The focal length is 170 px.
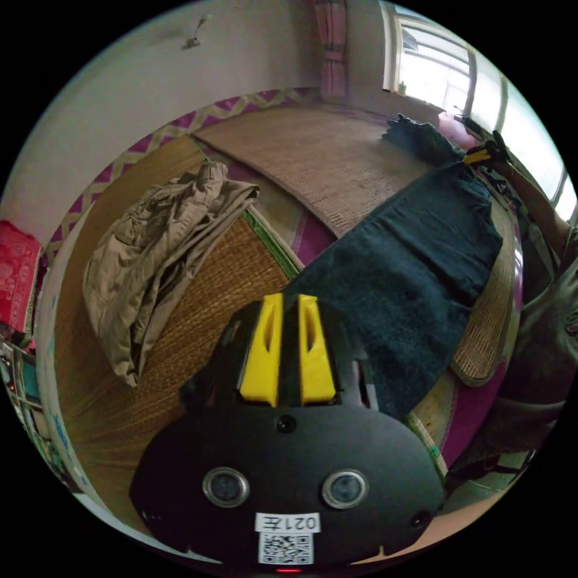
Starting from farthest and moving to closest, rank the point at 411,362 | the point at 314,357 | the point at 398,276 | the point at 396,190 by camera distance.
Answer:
the point at 396,190 → the point at 398,276 → the point at 411,362 → the point at 314,357

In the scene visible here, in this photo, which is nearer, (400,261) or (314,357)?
(314,357)

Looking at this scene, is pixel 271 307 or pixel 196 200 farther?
pixel 196 200

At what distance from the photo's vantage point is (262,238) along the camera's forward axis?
0.704 ft

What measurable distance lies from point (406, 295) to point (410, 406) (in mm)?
128

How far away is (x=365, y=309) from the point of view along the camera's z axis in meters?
0.173

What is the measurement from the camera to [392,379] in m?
0.140

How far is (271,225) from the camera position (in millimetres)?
249

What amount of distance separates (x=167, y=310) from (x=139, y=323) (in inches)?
1.59

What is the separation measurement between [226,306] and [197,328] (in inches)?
1.73

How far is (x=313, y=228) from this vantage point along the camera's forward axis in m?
0.244

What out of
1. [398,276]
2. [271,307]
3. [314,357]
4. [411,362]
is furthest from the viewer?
[398,276]

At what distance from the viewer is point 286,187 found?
0.273m

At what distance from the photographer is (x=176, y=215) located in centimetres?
17.3

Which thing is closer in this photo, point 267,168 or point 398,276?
point 398,276

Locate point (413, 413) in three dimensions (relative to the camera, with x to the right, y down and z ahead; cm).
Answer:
(13.1, 12.8, 13.0)

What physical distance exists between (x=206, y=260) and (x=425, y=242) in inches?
12.83

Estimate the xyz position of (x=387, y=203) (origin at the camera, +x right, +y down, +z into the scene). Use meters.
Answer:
(0.167, -0.161, 0.248)

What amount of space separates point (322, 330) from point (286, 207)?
242 mm

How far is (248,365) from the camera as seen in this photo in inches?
2.84

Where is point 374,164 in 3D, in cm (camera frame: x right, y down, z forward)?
(20.5, -32.6, 32.0)

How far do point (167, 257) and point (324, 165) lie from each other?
0.358 meters

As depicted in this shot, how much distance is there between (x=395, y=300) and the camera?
0.586ft
